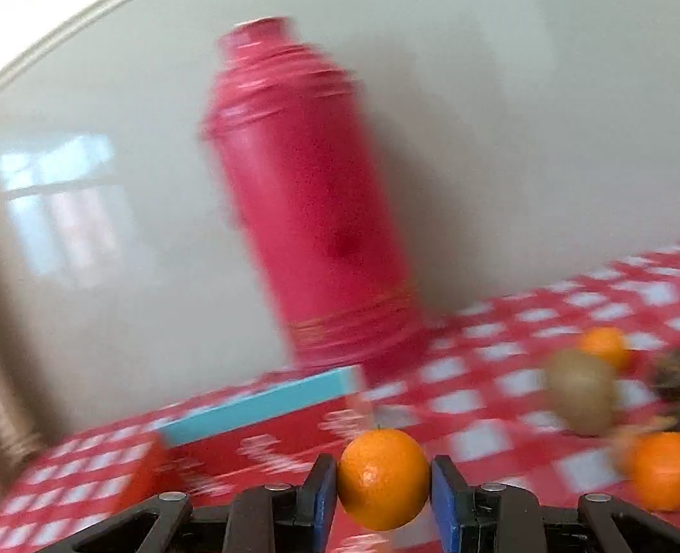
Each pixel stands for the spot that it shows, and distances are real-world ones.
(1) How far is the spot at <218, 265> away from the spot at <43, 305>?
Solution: 290mm
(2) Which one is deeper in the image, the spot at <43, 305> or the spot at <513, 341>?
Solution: the spot at <43, 305>
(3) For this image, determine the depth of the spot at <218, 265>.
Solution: 579mm
